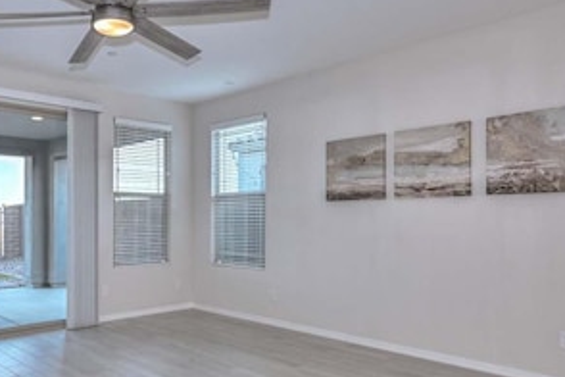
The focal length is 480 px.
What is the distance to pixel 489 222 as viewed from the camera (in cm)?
445

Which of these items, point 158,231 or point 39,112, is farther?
point 158,231

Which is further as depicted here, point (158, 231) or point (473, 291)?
point (158, 231)

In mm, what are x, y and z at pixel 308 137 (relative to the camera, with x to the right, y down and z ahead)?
(193, -540, 5540)

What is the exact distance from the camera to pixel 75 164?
16.5 feet

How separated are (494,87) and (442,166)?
2.33ft

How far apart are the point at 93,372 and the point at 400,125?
354cm

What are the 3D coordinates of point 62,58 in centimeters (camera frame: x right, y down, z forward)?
(-215, -127, 435)

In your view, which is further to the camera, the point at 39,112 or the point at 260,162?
the point at 260,162

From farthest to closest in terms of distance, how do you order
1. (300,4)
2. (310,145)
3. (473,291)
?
(310,145), (473,291), (300,4)

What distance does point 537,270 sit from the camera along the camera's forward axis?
4.24m

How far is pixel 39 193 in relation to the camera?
7.43 meters

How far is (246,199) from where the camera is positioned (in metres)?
6.07

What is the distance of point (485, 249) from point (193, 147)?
3717mm

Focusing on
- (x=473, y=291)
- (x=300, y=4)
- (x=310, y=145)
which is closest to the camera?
(x=300, y=4)

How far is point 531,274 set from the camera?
4258mm

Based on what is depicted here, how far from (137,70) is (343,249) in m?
2.82

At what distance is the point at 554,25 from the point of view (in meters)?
4.27

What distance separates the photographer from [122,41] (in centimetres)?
313

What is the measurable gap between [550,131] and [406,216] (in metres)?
1.23

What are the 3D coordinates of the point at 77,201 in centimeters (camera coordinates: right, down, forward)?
(-232, 14, 502)

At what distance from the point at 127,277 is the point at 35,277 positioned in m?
2.82

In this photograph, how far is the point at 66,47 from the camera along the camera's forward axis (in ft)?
13.2
